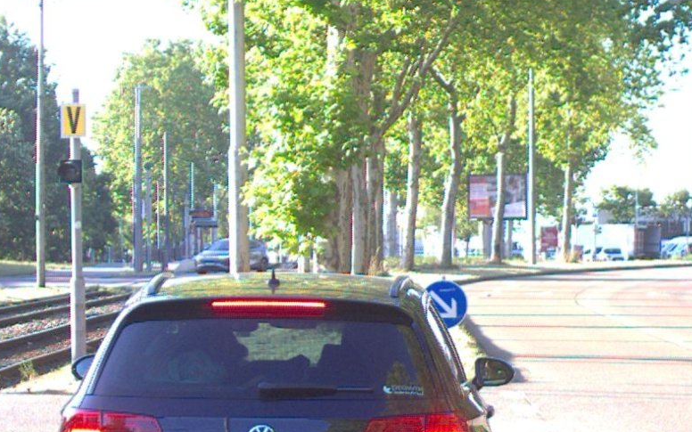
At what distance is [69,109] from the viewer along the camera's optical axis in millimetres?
34642

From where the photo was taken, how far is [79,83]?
113 ft

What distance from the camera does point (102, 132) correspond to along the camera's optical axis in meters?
34.6

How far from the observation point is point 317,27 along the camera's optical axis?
58.1 m

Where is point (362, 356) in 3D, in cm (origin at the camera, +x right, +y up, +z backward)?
(6, -52, -1139)

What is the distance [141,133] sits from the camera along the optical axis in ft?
114

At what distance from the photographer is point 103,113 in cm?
3459

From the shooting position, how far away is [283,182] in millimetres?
47569

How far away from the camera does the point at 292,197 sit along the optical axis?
4745 centimetres

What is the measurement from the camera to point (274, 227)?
49447mm
